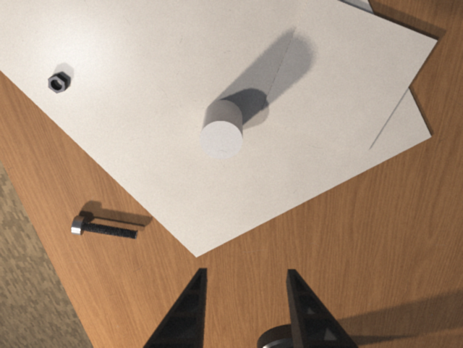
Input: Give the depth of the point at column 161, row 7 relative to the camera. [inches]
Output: Approximately 10.6 in.
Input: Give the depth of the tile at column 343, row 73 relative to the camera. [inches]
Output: Approximately 11.4 in.
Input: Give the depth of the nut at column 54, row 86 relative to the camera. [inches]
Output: Approximately 11.8 in.
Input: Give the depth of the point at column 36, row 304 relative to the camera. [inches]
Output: Approximately 61.9 in.
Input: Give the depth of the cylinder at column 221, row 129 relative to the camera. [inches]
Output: Approximately 10.9 in.
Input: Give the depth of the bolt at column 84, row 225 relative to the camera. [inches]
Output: Approximately 14.6 in.
